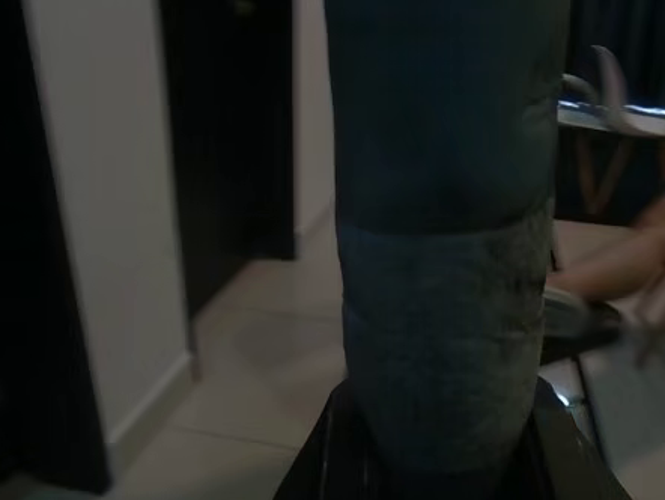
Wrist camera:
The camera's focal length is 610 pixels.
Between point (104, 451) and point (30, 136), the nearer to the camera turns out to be point (30, 136).
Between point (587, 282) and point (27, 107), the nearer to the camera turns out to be point (27, 107).
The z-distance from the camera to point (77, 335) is 1032 millimeters.
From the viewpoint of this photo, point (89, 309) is 1050 millimeters away.
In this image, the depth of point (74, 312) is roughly 1022 millimeters.
